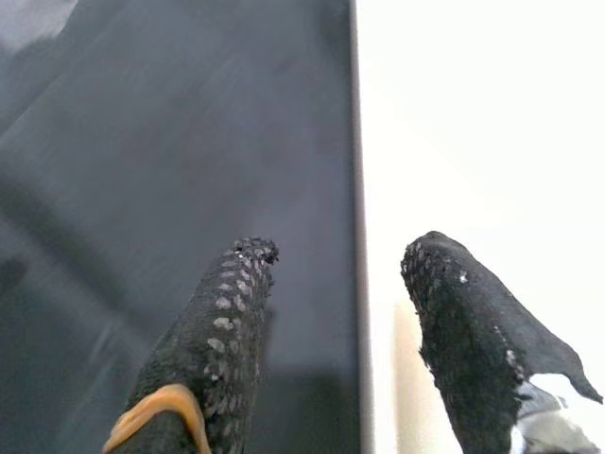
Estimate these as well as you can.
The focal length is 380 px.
**Question:** Range to the surface at (x=493, y=421)?
1: 38.2 cm
2: 20.7 cm
3: 6.1 cm
4: 11.2 cm
**Answer:** 3

**Question:** What's the distance to the surface at (x=298, y=64) from the camera position?
1: 61.9 cm
2: 19.0 cm
3: 34.3 cm
**Answer:** 2

**Question:** Is the surface at (x=323, y=378) in front of the surface at (x=259, y=81), as seen from the camera?
1: No
2: Yes
**Answer:** 2

**Question:** Need depth of the surface at (x=406, y=180) from the camera.
1: 16.1 cm
2: 7.4 cm
**Answer:** 1

